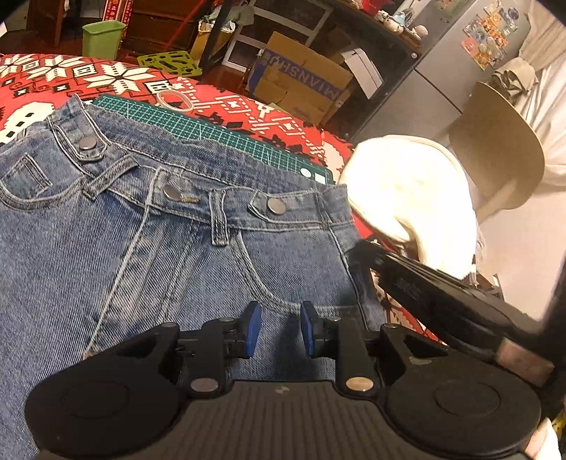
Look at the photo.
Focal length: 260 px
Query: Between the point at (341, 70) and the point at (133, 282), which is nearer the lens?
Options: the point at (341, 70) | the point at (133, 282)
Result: the point at (133, 282)
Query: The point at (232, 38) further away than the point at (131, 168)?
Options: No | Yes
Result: Yes
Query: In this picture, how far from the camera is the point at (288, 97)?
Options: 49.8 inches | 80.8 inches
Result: 49.8 inches
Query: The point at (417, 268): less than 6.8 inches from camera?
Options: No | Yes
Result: Yes
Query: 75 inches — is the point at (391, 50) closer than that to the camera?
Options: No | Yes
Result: Yes
